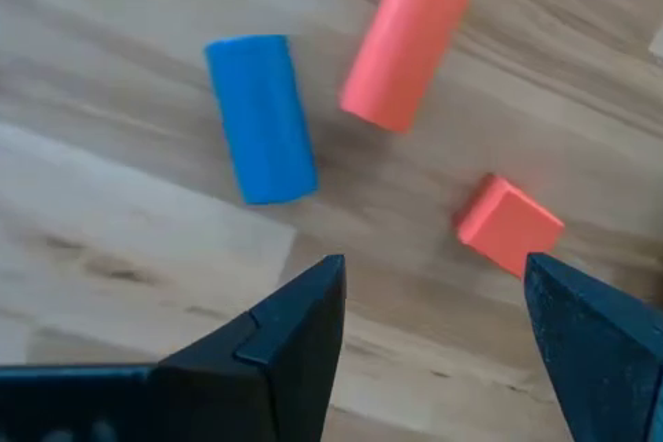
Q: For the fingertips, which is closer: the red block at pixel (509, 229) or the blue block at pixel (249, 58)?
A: the red block
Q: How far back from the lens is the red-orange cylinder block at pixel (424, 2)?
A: 0.159 m
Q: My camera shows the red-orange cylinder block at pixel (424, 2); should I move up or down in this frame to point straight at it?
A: up
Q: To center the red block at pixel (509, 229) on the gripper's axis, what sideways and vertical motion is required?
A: 0.035 m to the right, then 0.021 m down
